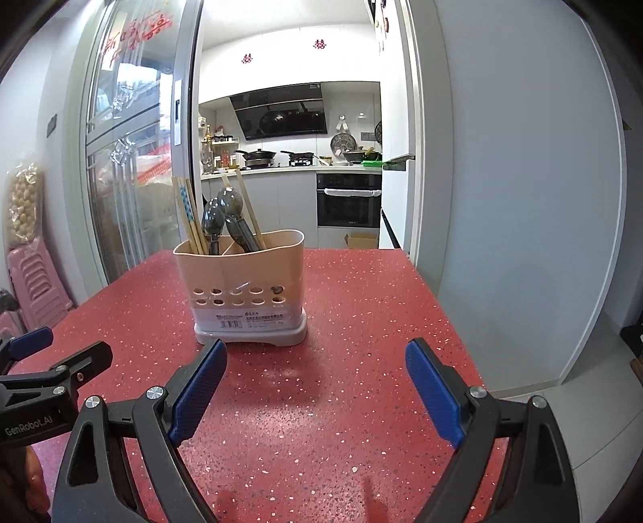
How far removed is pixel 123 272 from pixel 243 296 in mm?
1054

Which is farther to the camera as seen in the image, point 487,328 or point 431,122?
point 487,328

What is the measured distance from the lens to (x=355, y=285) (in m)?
0.468

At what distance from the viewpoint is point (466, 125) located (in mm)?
385

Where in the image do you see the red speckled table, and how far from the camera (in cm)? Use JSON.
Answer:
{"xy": [362, 314], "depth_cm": 37.7}

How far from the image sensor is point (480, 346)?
584mm

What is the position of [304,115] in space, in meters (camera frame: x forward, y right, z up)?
(2.134, -0.110, 1.611)

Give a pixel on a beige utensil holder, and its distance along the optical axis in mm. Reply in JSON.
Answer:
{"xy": [245, 290], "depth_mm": 276}

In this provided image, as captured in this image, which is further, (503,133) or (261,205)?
(261,205)

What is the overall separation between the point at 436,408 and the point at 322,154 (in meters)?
2.559

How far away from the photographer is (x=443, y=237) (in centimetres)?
51.0

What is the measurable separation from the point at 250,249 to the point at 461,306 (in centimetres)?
53.6

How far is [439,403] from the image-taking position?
0.241 ft

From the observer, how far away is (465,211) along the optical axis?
466 millimetres

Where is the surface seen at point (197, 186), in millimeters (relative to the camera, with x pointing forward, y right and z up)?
(678, -369, 278)

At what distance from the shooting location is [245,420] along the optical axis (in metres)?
0.206

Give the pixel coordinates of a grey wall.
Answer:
(523, 201)

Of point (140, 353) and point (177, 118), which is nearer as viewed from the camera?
point (140, 353)

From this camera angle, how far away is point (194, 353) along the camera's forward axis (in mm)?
292

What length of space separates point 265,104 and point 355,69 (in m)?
0.940
